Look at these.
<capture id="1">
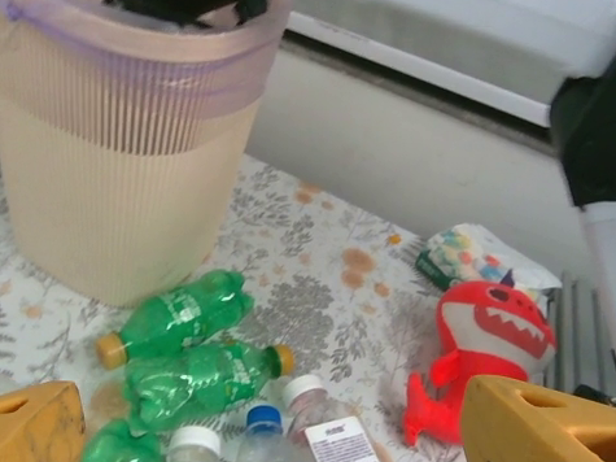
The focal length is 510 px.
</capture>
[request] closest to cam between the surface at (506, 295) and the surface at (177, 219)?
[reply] surface at (177, 219)
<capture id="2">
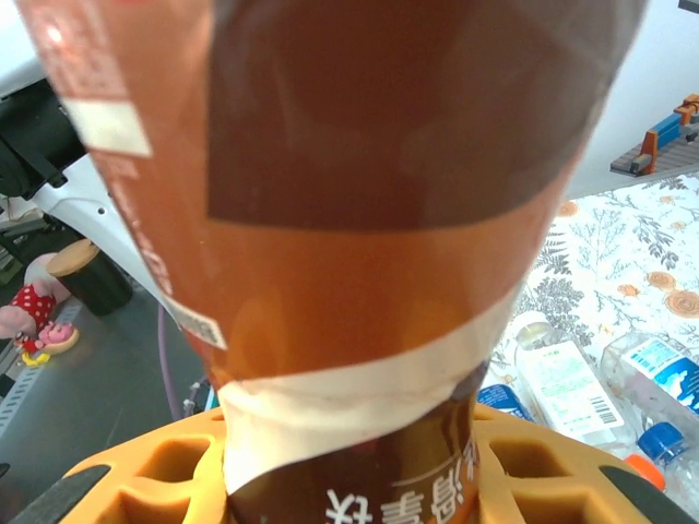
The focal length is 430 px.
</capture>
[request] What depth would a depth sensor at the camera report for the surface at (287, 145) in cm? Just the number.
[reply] 4.1
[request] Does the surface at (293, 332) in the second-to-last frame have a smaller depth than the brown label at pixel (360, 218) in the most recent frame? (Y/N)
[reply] N
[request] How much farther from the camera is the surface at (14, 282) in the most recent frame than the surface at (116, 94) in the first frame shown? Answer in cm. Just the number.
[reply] 67.6
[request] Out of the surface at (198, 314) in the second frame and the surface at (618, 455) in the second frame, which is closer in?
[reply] surface at (198, 314) in the second frame
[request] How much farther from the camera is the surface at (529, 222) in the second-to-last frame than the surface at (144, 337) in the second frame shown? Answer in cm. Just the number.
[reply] 15.5
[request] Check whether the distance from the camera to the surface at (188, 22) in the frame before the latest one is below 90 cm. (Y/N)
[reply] Y
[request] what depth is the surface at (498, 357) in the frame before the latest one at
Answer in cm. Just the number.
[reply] 51.7
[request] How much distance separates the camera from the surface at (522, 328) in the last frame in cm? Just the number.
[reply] 50.9
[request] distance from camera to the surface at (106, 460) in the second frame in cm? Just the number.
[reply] 6.5
